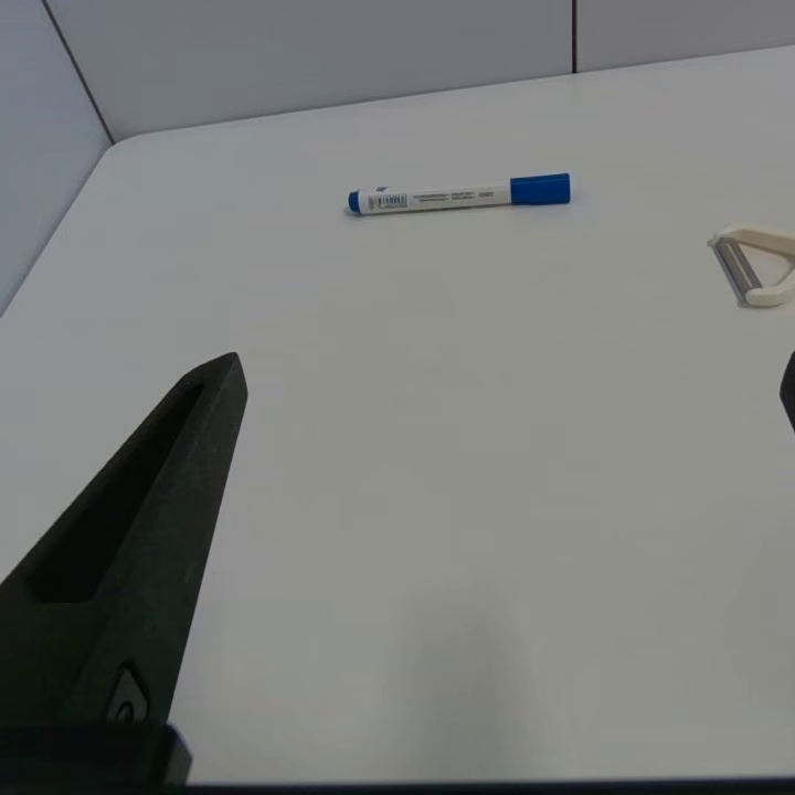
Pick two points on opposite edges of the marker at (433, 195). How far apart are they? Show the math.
True span ≈ 14.6 cm
Endpoints: (348, 201), (569, 188)
Span in pixels = √((569 - 348)² + (201 - 188)²) = 221 px
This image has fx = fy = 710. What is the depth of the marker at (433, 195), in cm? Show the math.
Distance from the camera = focal length · true span / span in pixels = 710 · 14.6 / 221 = 46.9 cm
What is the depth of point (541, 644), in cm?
26.2
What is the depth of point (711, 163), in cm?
47.8
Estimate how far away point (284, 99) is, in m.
0.608
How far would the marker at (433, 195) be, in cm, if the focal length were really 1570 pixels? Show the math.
Distance from the camera = focal length · true span / span in pixels = 1570 · 14.6 / 221 = 103.7 cm
